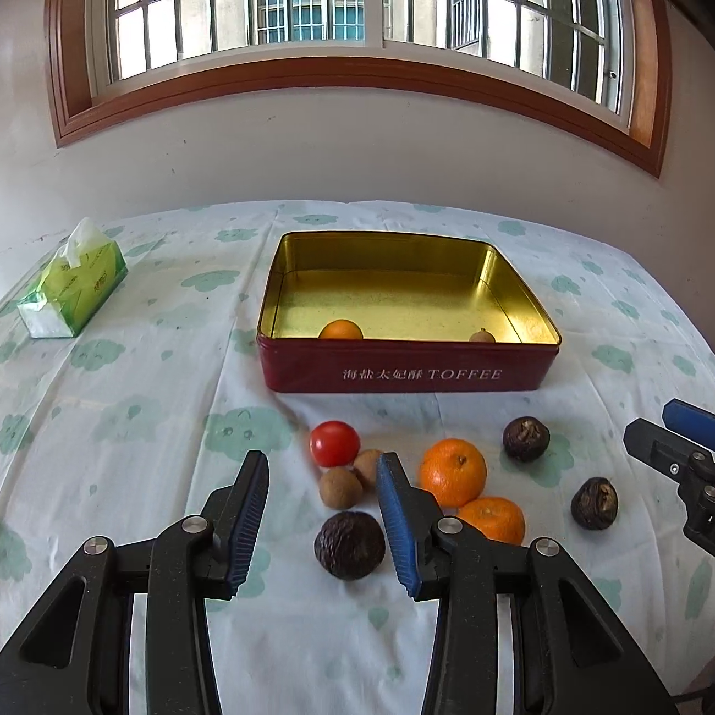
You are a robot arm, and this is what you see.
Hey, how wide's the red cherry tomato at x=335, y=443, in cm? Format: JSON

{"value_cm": 3.0}

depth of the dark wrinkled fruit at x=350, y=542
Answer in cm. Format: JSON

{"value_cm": 15.1}

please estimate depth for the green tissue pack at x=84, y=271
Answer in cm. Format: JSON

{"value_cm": 31.4}

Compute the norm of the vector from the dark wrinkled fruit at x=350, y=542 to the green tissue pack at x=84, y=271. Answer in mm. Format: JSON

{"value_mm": 389}

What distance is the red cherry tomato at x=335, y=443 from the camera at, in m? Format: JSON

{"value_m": 0.194}

